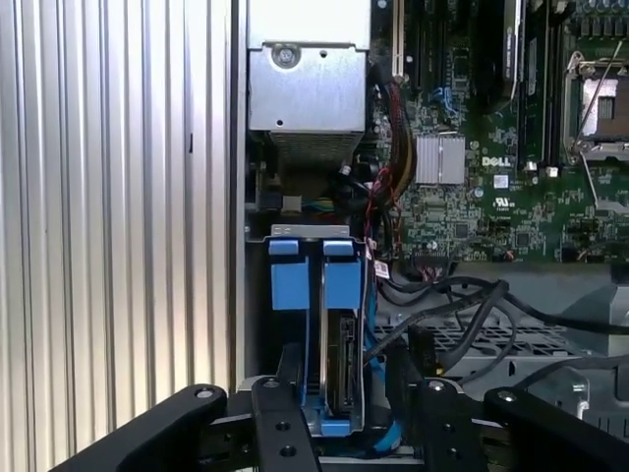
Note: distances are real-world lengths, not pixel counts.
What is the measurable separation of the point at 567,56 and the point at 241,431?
0.42 m

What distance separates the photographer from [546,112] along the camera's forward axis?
335mm

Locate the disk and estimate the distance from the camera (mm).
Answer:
[345, 367], 231 mm

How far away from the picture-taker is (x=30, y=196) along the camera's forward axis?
36.9cm

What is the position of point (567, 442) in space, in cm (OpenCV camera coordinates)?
(4.9, 3.9, 7.4)

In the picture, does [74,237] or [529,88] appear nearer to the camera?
[529,88]

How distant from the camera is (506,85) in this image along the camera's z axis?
0.942 ft

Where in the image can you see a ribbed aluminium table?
(108, 196)

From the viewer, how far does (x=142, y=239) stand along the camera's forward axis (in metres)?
0.37

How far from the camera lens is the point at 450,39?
13.75 inches

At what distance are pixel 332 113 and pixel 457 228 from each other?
20.1 centimetres

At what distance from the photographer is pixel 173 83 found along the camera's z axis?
0.37m

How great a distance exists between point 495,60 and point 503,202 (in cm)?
12.5

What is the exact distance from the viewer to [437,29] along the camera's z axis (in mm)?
348

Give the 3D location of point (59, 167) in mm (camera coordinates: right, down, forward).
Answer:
(-243, -70, 368)

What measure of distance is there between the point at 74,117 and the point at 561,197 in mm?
465

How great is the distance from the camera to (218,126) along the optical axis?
0.37 m

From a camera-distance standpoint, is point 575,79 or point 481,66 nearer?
point 481,66

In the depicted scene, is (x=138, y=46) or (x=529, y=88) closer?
(x=529, y=88)
